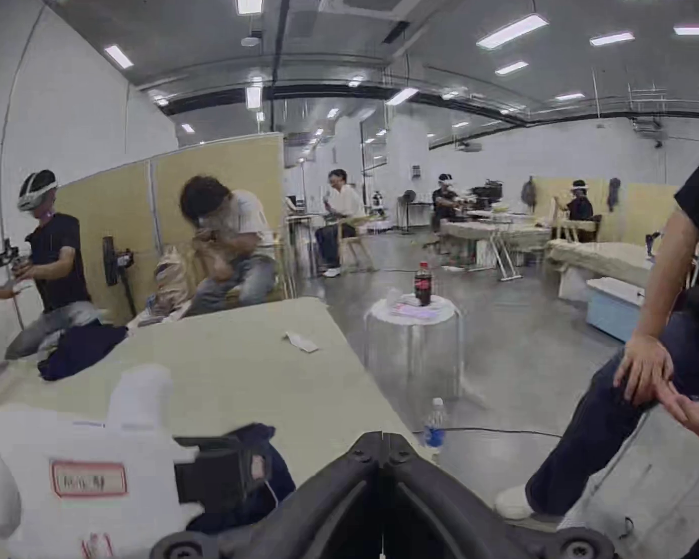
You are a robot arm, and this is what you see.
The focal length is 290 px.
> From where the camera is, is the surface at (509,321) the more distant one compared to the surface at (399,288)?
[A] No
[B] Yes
A
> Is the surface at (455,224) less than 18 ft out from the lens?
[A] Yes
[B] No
A
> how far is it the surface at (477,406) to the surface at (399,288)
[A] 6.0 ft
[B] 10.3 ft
A
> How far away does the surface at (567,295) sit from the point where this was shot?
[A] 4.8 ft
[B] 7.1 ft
B
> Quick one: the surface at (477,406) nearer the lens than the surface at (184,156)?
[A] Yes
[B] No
A
